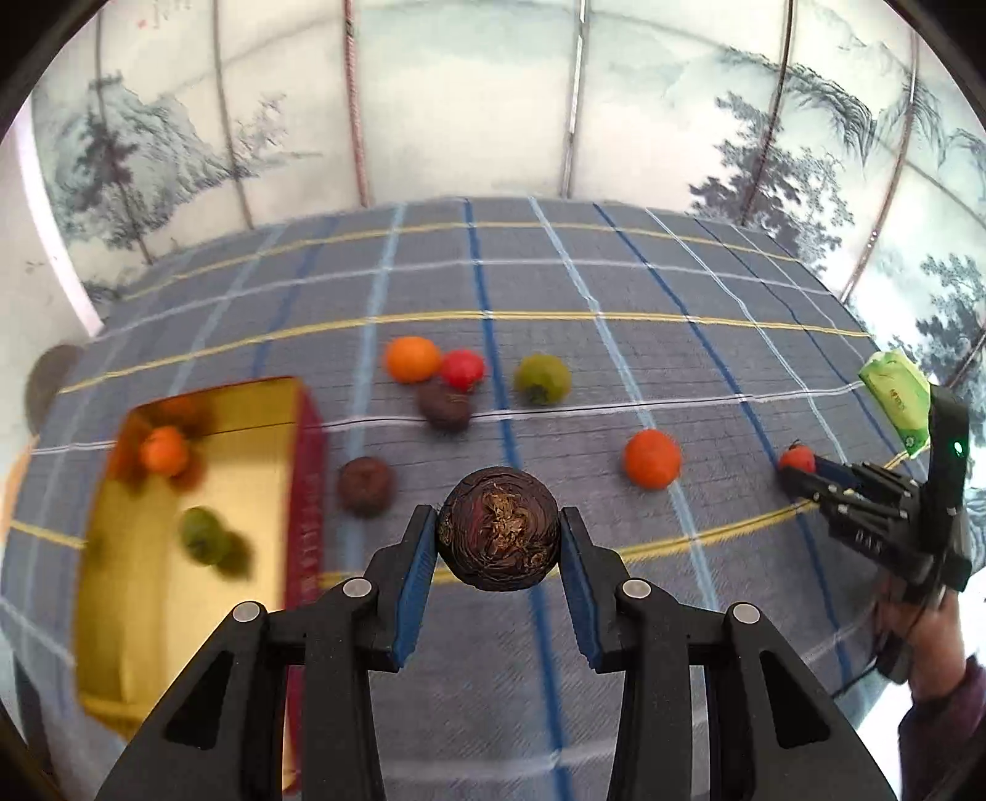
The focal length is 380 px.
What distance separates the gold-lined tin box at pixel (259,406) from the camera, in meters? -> 0.227 m
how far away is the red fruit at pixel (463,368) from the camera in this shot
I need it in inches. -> 10.2 in
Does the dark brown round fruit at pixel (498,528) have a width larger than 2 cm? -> Yes
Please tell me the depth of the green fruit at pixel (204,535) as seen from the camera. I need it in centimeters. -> 16.3 cm
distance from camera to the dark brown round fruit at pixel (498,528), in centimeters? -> 9.9 cm
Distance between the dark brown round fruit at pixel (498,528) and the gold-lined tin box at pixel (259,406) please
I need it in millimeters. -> 212 mm
